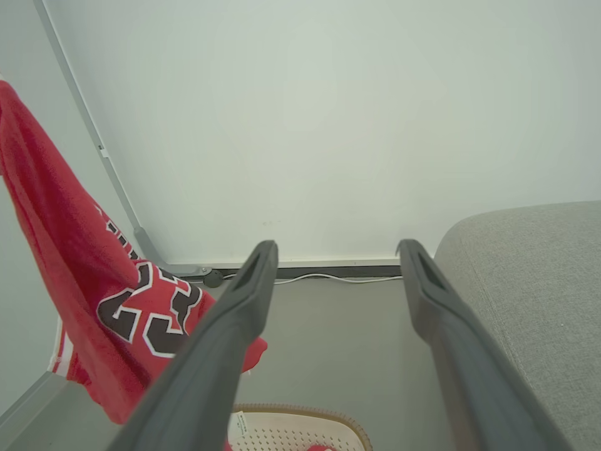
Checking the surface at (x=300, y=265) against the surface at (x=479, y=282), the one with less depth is the surface at (x=479, y=282).
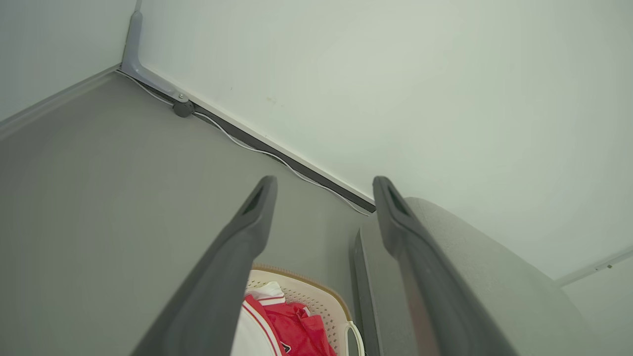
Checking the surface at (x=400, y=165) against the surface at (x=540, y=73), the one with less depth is the surface at (x=540, y=73).
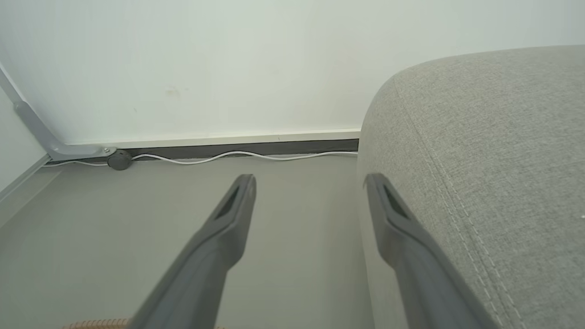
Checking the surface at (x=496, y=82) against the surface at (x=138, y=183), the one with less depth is the surface at (x=496, y=82).
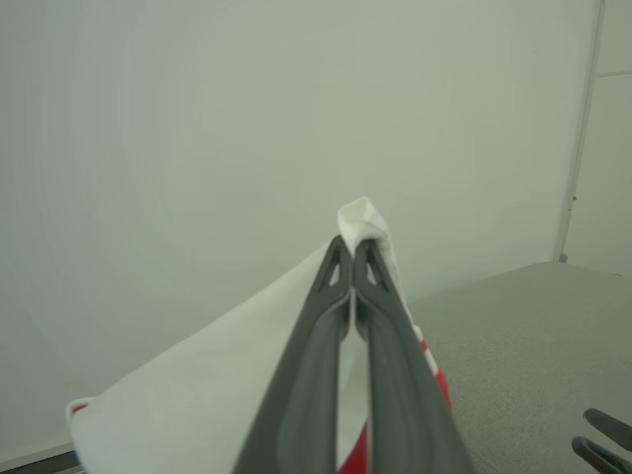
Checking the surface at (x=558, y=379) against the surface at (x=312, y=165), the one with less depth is the surface at (x=558, y=379).
